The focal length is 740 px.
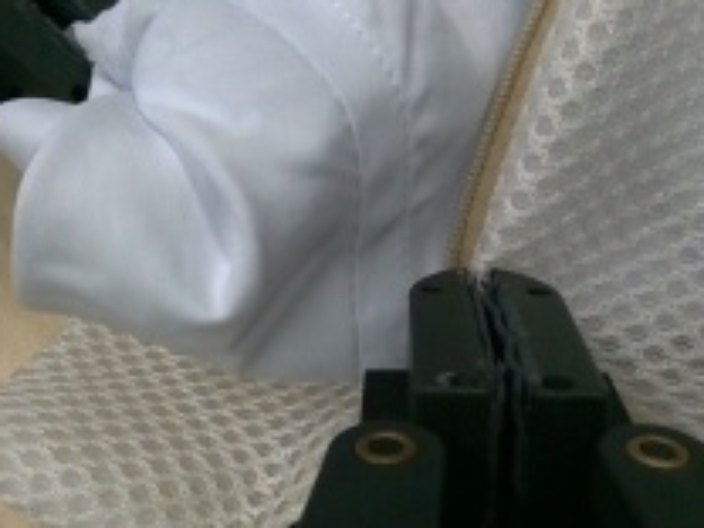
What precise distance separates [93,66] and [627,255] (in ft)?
0.307

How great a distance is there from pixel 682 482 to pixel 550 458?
14 mm

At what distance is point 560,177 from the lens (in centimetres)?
11.1

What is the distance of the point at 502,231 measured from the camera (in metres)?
0.115

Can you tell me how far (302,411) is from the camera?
13.0 centimetres

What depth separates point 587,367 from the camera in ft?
0.257

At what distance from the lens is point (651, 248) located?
0.120m

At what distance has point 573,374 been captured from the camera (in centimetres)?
7.7

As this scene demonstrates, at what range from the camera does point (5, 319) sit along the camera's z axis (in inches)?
6.37

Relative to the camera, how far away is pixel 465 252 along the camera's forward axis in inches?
4.74

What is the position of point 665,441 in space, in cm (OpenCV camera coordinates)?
(3.0, 1.7, 6.9)

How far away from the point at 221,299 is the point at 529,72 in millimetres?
53

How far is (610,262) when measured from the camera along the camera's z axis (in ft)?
0.396

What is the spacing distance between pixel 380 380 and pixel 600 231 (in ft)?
0.163

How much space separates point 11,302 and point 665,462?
0.142 meters

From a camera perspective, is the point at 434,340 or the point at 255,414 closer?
the point at 434,340

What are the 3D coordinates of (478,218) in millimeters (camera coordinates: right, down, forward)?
(20, -7, 116)

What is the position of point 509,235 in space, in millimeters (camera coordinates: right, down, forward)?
(25, -5, 116)

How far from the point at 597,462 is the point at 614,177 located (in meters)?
0.059
